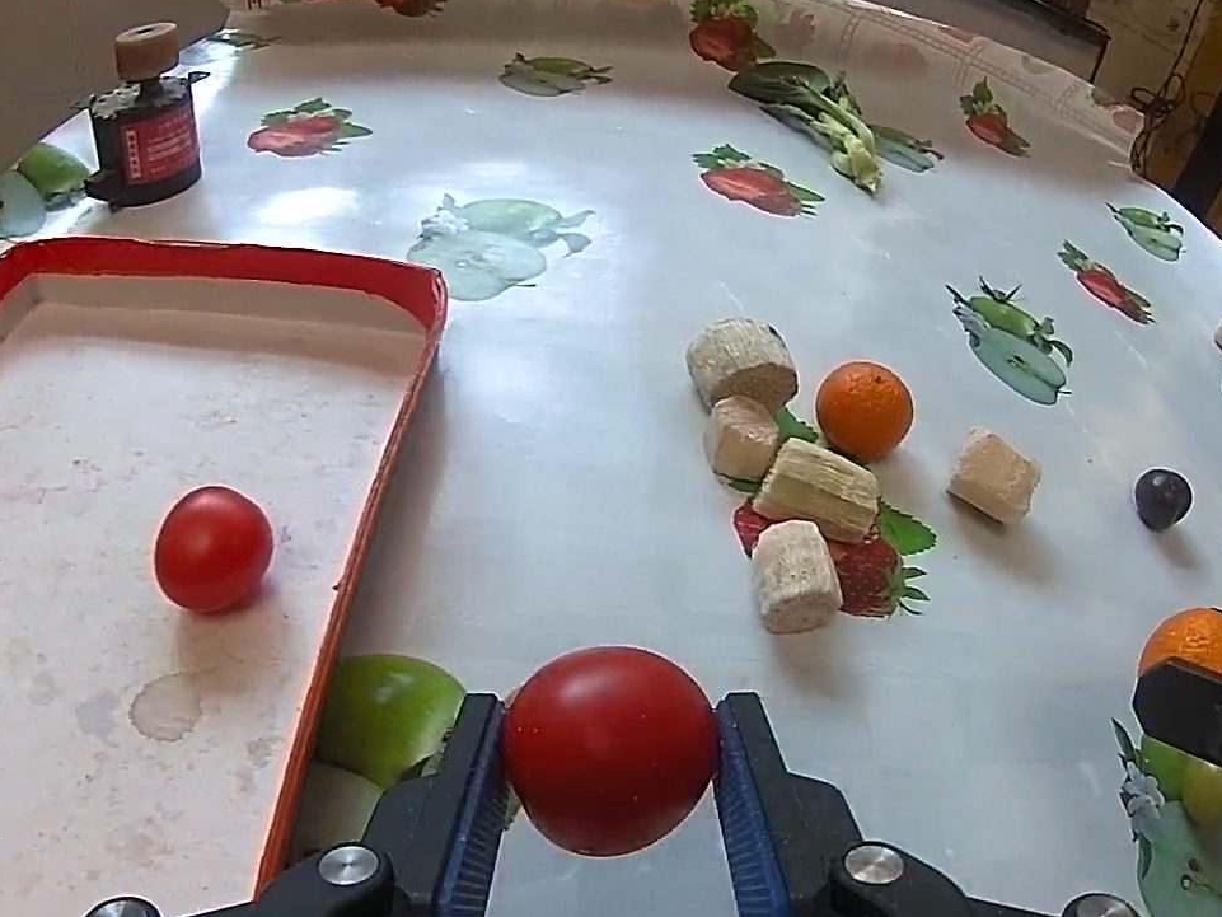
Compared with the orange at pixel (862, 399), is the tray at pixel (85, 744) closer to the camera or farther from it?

closer

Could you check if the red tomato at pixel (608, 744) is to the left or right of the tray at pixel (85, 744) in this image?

right

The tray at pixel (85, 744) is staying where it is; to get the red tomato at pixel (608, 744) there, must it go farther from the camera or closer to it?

farther

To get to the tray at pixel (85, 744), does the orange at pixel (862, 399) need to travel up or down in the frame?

down

